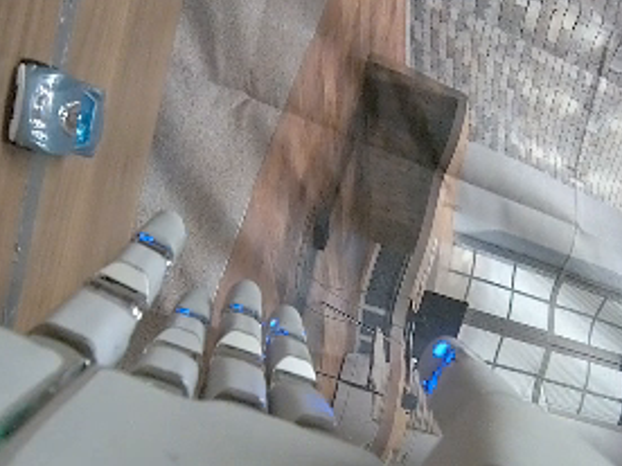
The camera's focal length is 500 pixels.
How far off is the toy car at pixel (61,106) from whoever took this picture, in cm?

20 cm

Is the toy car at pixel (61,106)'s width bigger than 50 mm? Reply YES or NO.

NO

